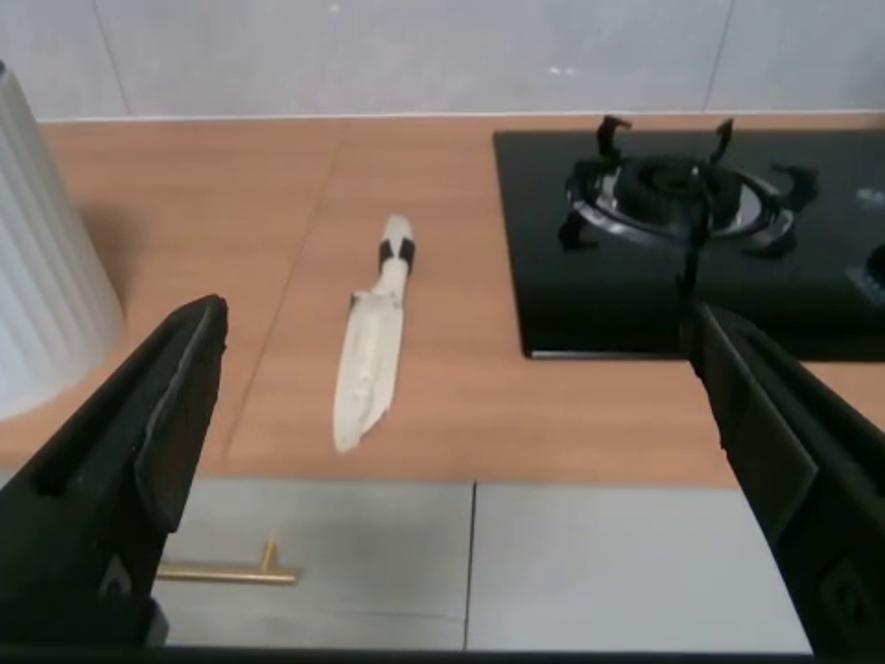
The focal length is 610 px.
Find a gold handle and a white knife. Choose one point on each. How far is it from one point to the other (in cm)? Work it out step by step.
Gold handle: pixel (266, 574), depth ≈ 46.0 cm
White knife: pixel (365, 386), depth ≈ 40.3 cm
Offset in the image plane ≈ 16.9 cm
Depth offset = 46.0 - 40.3 = 5.7 cm
Total distance = √(offset in the image plane² + depth offset²) = √(16.9² + 5.7²) = 17.8 cm
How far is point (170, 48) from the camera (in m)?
0.784
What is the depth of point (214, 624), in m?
0.555
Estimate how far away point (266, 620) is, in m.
0.546
